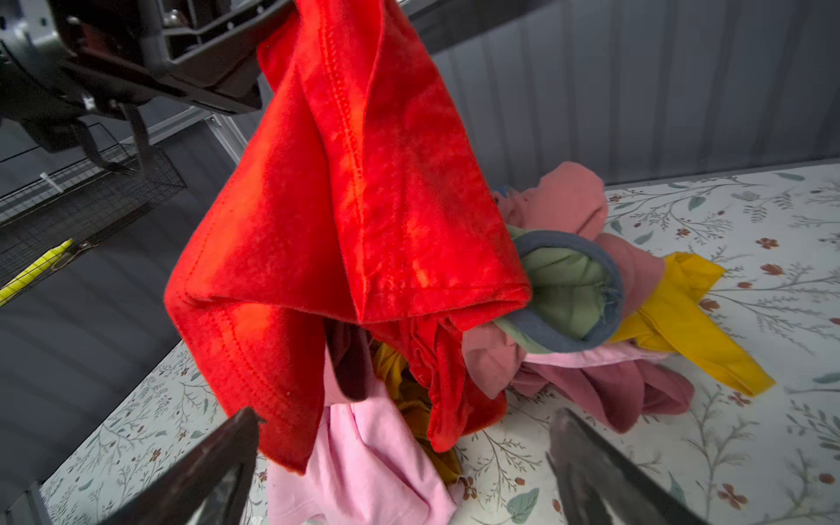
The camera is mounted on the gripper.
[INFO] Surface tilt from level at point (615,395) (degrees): 68
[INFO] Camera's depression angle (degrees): 37
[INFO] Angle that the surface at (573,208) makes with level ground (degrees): 24
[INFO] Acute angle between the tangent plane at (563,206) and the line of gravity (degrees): 65
